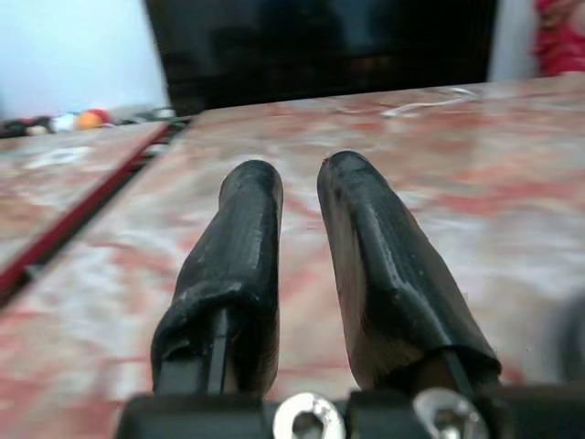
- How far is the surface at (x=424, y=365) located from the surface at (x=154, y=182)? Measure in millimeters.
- Looks like 509 millimeters.
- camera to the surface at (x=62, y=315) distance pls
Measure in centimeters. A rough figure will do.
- Roughly 30 centimeters.
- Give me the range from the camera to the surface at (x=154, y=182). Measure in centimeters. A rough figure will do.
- Around 52 centimeters.
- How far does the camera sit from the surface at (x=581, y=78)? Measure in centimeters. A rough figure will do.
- It's about 84 centimeters away.
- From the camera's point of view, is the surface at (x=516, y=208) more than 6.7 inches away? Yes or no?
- yes
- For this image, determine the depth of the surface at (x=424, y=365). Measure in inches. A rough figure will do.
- Maybe 3 inches.
